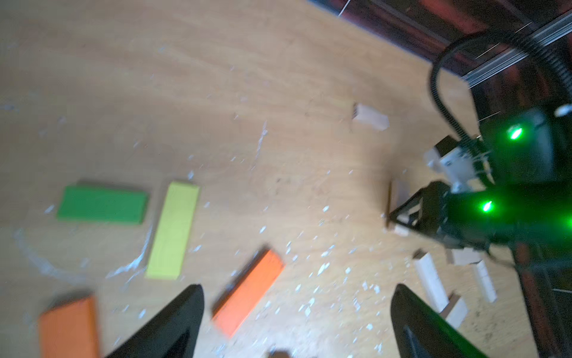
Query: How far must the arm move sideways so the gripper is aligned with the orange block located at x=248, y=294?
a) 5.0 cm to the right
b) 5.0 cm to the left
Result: b) 5.0 cm to the left
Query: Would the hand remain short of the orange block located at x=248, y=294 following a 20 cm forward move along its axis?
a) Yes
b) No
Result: b) No
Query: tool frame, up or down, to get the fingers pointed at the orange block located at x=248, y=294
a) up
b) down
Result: b) down
